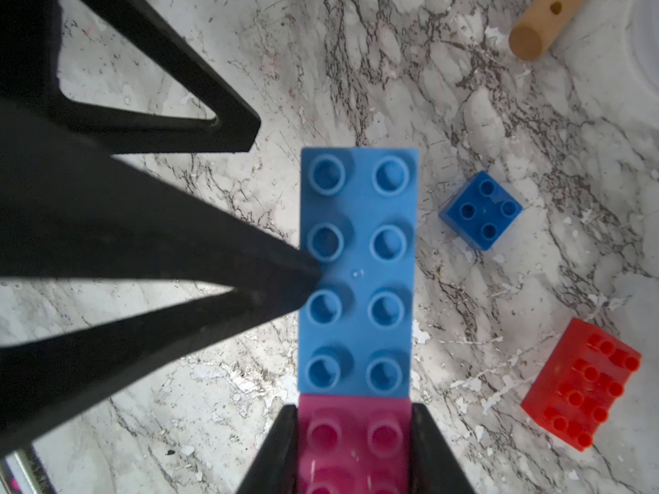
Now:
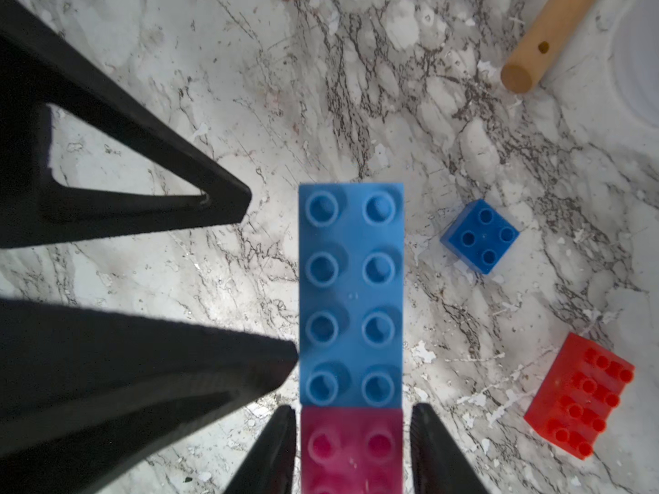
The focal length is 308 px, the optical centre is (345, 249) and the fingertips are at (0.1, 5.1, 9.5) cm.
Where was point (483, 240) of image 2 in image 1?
[483, 213]
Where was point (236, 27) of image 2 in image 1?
out of view
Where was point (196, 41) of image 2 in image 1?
out of view
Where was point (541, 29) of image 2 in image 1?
out of view
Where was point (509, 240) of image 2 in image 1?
[512, 214]
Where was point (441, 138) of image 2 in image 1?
[443, 108]
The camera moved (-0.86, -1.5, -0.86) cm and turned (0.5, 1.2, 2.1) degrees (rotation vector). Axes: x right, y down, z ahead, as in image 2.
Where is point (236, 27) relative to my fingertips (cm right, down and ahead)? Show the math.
Match in image 1: out of view, so can't triangulate
Estimated depth ≈ 20.4 cm
Right of the camera ≈ -7.2 cm
Down from the camera ≈ -13.8 cm
Offset = (right, down, depth) - fingertips = (-7.2, -13.8, 20.4) - (0.1, 5.1, 9.5) = (-7.3, -18.9, 10.9) cm
Would closing now pinch that exact spot? no
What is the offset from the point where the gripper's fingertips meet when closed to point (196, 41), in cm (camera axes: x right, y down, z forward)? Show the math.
Match in image 1: out of view, so can't triangulate
Estimated depth ≈ 20.5 cm
Right of the camera ≈ -10.0 cm
Down from the camera ≈ -13.0 cm
Offset = (right, down, depth) - fingertips = (-10.0, -13.0, 20.5) - (0.1, 5.1, 9.5) = (-10.1, -18.1, 11.0) cm
Would closing now pinch that exact spot? no
